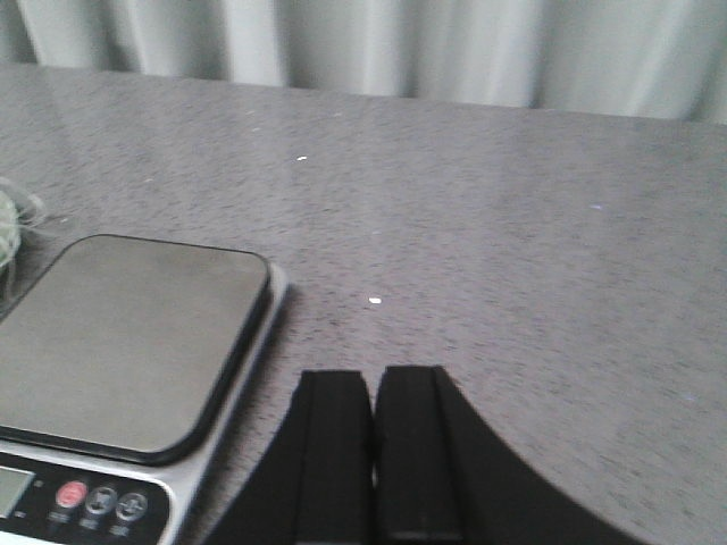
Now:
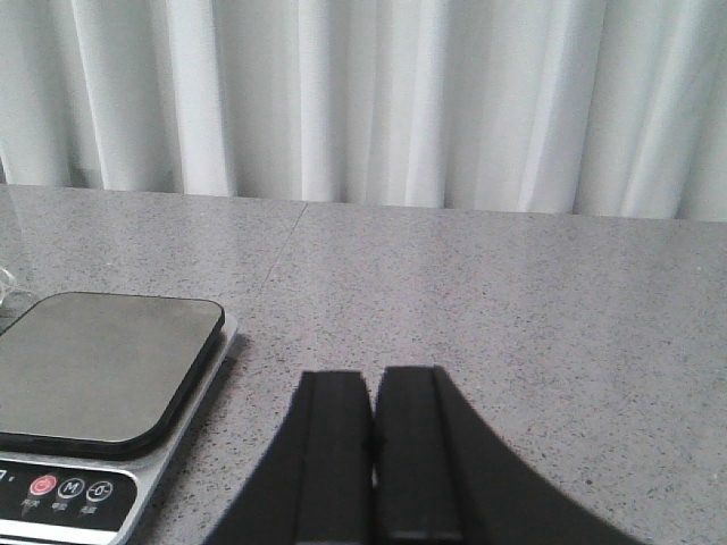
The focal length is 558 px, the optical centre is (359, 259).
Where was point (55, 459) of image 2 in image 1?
[84, 460]
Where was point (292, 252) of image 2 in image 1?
[350, 170]
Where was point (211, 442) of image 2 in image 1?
[255, 430]
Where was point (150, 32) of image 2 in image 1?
out of view
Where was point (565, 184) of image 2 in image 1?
[690, 82]
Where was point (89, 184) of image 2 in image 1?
[127, 65]
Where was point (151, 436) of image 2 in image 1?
[186, 443]
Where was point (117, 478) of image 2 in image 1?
[151, 490]
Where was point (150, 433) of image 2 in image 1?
[185, 439]
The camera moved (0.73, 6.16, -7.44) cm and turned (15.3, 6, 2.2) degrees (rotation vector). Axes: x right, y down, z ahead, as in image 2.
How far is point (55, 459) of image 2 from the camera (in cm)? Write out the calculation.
Same point in image 1: (84, 460)
Lens distortion: small
Without the rotation = (84, 460) rotated by (-15.3, -6, -2.2) degrees = (-32, 688)
Disparity in y = 688 - 459 = 229 px
Pixels from centre = 688 - 259 = 429 px
Depth = (focal length * move down - pixels from centre * move ahead) / disparity = (558 * 6.16 - 429 * (-7.44)) / 229 = (3437.28 - (-3191.76)) / 229 = 6629.04 / 229 = 28.9 cm
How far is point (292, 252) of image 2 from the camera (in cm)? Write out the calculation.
Same point in image 1: (350, 170)
Lens distortion: small
Without the rotation = (350, 170) rotated by (-15.3, -6, -2.2) degrees = (291, 322)
Disparity in y = 322 - 252 = 70 px
Pixels from centre = 322 - 259 = 63 px
Depth = (focal length * move down - pixels from centre * move ahead) / disparity = (558 * 6.16 - 63 * (-7.44)) / 70 = (3437.28 - (-468.72)) / 70 = 3906 / 70 = 55.8 cm
